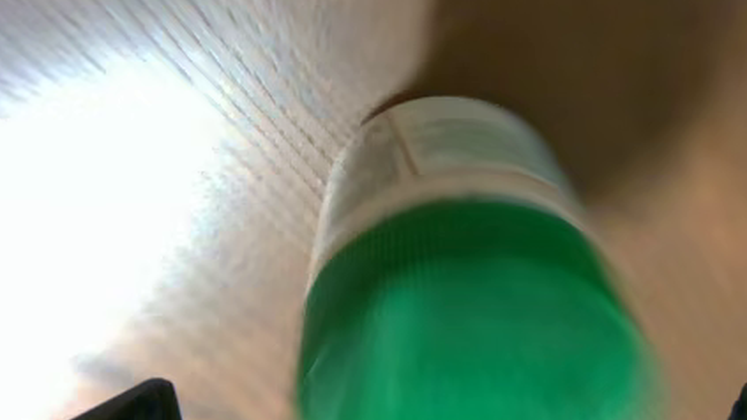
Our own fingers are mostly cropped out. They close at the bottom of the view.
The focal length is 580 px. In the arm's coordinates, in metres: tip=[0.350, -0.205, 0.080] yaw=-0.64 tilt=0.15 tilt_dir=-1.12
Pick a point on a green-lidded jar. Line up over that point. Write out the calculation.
Green-lidded jar: at (477, 396)
Going straight down, the gripper lands at: (441, 402)
Error right in the picture ~ 0.006 m
Error up in the picture ~ 0.000 m
Picture right, in the arm's axes = (cos(yaw), sin(yaw)) = (cos(-0.64), sin(-0.64)) = (0.802, -0.597)
Picture up, in the arm's axes = (-sin(yaw), cos(yaw)) = (0.597, 0.802)
Move = error right * picture right + error up * picture up = 0.006 * (0.802, -0.597) + 0.000 * (0.597, 0.802) = (0.005, -0.004) m
Goal = tip + move = (0.350, -0.205) + (0.005, -0.004) = (0.355, -0.209) m
Length of the move = sqrt(0.005**2 + (-0.004)**2) = 0.006 m
Already lined up (within 0.02 m)? 0.006 < 0.02, so yes
